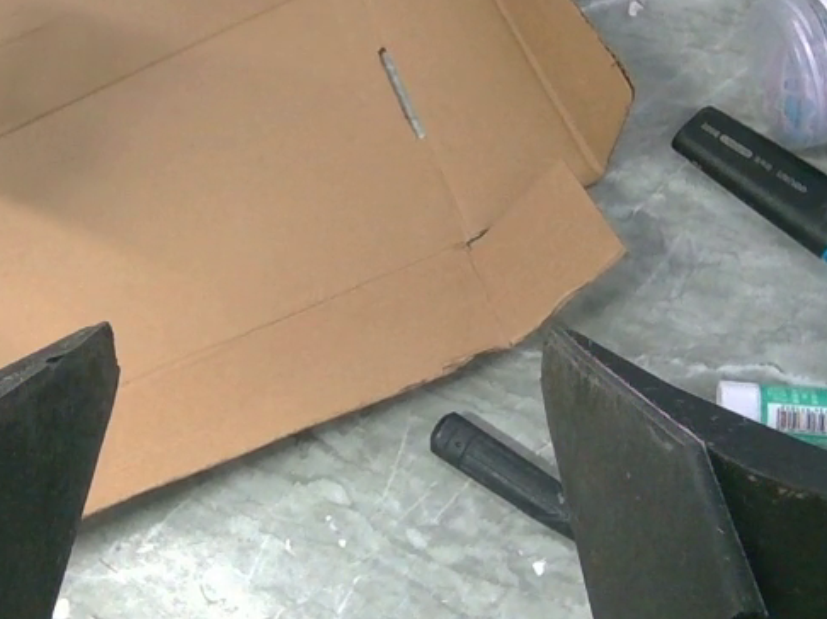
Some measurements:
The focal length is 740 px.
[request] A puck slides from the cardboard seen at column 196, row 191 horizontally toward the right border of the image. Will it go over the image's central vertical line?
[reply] yes
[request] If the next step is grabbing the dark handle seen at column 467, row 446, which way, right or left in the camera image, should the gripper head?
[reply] right
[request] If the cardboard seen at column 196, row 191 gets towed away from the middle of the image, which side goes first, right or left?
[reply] left
